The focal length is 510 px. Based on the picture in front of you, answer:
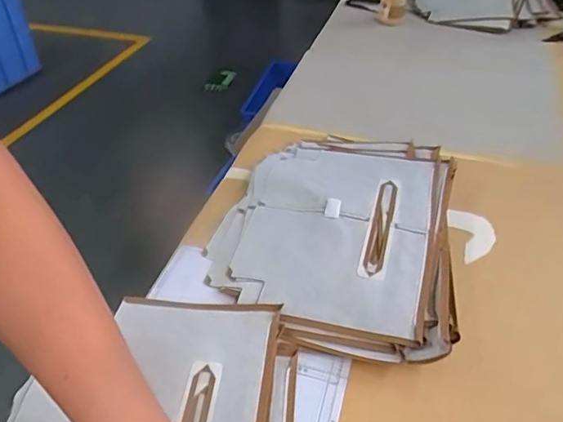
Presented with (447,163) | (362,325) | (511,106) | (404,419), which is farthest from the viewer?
(511,106)

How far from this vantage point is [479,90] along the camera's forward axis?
3.825 ft

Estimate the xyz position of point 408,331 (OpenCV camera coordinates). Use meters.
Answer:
(0.133, 0.127, 0.536)

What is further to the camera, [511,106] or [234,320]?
[511,106]

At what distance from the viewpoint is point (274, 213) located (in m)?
0.680

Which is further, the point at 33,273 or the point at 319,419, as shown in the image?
the point at 319,419

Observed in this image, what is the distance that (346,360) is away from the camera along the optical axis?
53.1cm

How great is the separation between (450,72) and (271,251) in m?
0.763

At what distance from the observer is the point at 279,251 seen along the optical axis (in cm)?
62.4

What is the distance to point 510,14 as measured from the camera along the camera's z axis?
3.982 ft

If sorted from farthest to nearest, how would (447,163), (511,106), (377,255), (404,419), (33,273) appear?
1. (511,106)
2. (447,163)
3. (377,255)
4. (404,419)
5. (33,273)

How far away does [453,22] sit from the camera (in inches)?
49.29

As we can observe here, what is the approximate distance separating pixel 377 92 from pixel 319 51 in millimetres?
191

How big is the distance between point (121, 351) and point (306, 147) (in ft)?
1.750

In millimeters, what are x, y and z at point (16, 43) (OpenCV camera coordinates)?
(-1237, -783, 2377)

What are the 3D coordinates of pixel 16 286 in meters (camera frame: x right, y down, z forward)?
(-0.163, 0.046, 0.313)

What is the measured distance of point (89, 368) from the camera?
33.2 centimetres

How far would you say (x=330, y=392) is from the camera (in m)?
0.514

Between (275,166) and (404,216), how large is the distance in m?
0.213

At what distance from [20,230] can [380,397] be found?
0.363 m

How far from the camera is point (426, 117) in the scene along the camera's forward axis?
133.9cm

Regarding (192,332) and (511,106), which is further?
(511,106)

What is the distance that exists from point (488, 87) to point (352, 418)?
91.0 cm
